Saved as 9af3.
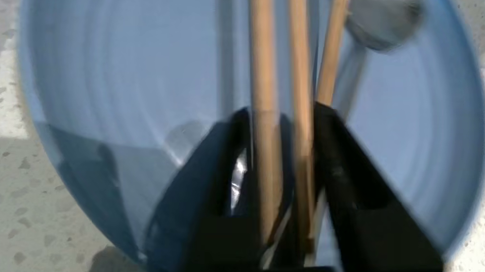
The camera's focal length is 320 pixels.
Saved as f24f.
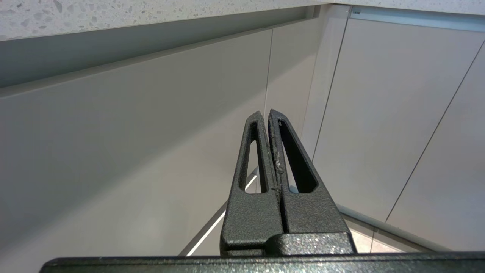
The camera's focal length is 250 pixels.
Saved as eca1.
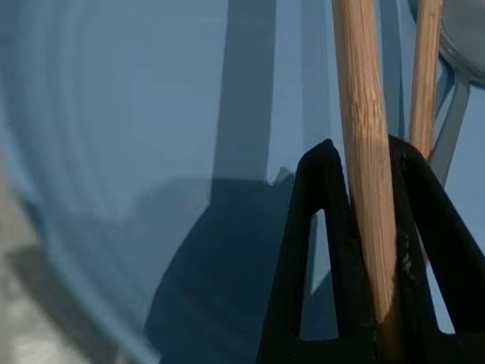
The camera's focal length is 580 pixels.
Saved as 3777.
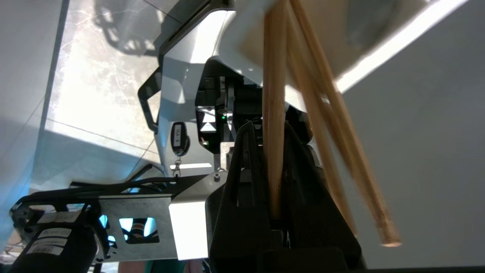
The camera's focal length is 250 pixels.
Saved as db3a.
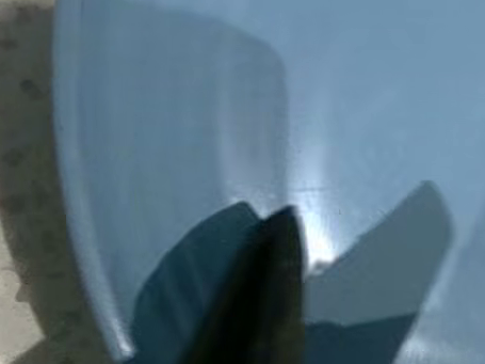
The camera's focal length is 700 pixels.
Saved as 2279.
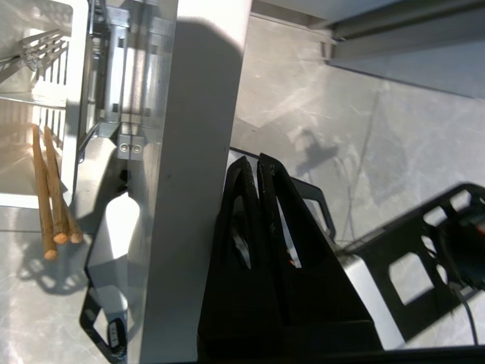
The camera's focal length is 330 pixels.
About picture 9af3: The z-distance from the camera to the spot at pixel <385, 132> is 16.2 cm.
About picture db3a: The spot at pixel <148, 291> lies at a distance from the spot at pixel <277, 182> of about 3.6 cm.
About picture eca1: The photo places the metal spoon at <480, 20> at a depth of 18.9 cm.
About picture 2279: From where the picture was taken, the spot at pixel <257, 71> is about 90.9 cm away.
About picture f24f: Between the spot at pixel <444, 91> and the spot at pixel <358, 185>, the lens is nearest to the spot at pixel <444, 91>.
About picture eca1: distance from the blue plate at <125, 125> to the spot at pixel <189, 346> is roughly 5.3 cm
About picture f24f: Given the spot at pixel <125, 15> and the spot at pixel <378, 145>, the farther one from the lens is the spot at pixel <378, 145>.
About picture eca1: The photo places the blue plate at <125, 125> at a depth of 14.0 cm.
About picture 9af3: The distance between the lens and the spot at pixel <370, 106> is 16.6 cm.
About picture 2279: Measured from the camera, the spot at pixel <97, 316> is 66.2 cm away.
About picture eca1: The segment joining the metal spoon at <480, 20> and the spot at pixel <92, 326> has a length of 15.3 cm.
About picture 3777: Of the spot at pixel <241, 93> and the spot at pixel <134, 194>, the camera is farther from the spot at pixel <241, 93>.
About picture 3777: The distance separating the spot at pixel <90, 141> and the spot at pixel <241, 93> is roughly 71.3 cm.
